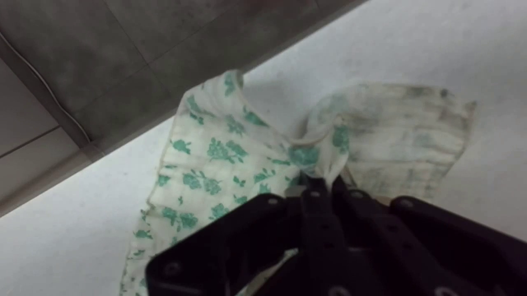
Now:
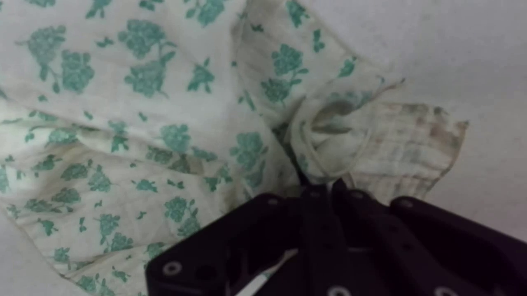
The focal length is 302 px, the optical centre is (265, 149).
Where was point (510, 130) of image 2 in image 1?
out of view
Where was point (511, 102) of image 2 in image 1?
out of view
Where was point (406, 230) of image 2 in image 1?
on the gripper
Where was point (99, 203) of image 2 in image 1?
hidden
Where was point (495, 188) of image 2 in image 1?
out of view
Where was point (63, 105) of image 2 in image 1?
hidden
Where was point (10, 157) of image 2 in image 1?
hidden
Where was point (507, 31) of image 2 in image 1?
out of view
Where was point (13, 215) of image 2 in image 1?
hidden
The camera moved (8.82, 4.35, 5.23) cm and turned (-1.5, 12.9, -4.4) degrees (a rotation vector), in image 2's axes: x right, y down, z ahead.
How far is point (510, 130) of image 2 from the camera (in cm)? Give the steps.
In image 1: out of view, so can't triangulate
Estimated depth ≈ 17.3 cm
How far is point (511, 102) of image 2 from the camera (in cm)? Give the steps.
In image 1: out of view, so can't triangulate
Estimated depth ≈ 16.5 cm
